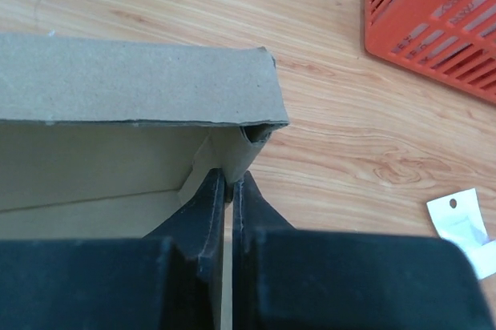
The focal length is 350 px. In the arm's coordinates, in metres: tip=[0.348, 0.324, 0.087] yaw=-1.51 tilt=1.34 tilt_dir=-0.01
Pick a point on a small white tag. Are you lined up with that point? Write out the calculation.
Small white tag: at (453, 209)
Spot straight below the gripper: (213, 180)
Error right in the image: about 0.211 m
Error up in the image: about 0.018 m, after correcting for the viewing angle (in raw pixels, the point is below the landing spot)
Image right, in the arm's axes = (cos(yaw), sin(yaw)) = (cos(-1.51), sin(-1.51)) = (0.061, -0.998)
Image up, in the arm's axes = (-sin(yaw), cos(yaw)) = (0.998, 0.061)
Move = error right * image right + error up * image up = 0.211 * (0.061, -0.998) + 0.018 * (0.998, 0.061) = (0.031, -0.209) m
Goal = tip + move = (0.348, 0.324) + (0.031, -0.209) = (0.379, 0.115) m
Length of the move = sqrt(0.031^2 + (-0.209)^2) = 0.211 m
Lined up (within 0.02 m)? 0.211 >= 0.02, so no
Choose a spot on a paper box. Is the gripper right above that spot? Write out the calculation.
Paper box: at (62, 134)
Spot straight below the gripper: (213, 180)
Error right in the image: about -0.062 m
Error up in the image: about 0.008 m
Image right, in the arm's axes = (cos(yaw), sin(yaw)) = (cos(-1.51), sin(-1.51)) = (0.061, -0.998)
Image up, in the arm's axes = (-sin(yaw), cos(yaw)) = (0.998, 0.061)
Move = error right * image right + error up * image up = -0.062 * (0.061, -0.998) + 0.008 * (0.998, 0.061) = (0.004, 0.062) m
Goal = tip + move = (0.348, 0.324) + (0.004, 0.062) = (0.352, 0.386) m
Length of the move = sqrt(0.004^2 + 0.062^2) = 0.062 m
Lined up (within 0.02 m)? 0.062 >= 0.02, so no
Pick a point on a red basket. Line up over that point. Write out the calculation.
Red basket: at (467, 6)
Spot straight below the gripper: (213, 180)
Error right in the image: about 0.185 m
Error up in the image: about 0.147 m
Image right, in the arm's axes = (cos(yaw), sin(yaw)) = (cos(-1.51), sin(-1.51)) = (0.061, -0.998)
Image up, in the arm's axes = (-sin(yaw), cos(yaw)) = (0.998, 0.061)
Move = error right * image right + error up * image up = 0.185 * (0.061, -0.998) + 0.147 * (0.998, 0.061) = (0.158, -0.176) m
Goal = tip + move = (0.348, 0.324) + (0.158, -0.176) = (0.506, 0.148) m
Length of the move = sqrt(0.158^2 + (-0.176)^2) = 0.237 m
Already lined up (within 0.02 m)? 0.237 >= 0.02, so no
